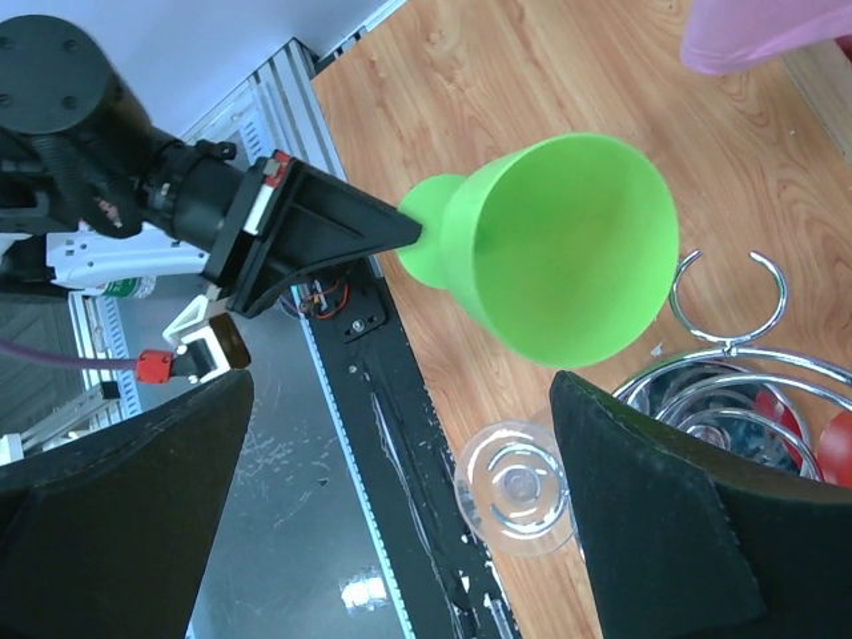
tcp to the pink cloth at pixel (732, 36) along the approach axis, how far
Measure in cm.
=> 20.7 cm
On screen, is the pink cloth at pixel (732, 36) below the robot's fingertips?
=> no
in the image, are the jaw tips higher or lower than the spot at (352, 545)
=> higher
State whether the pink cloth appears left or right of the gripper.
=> right
